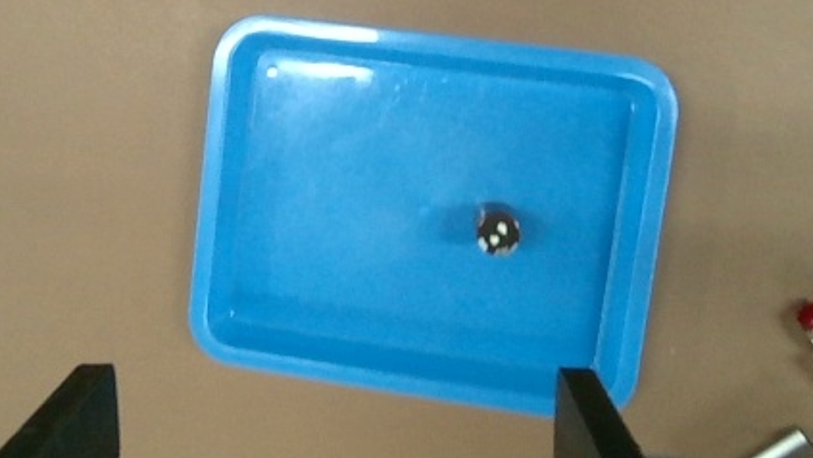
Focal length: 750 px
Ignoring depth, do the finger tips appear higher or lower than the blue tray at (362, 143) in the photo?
Lower.
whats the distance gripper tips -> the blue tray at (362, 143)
About 410 mm.
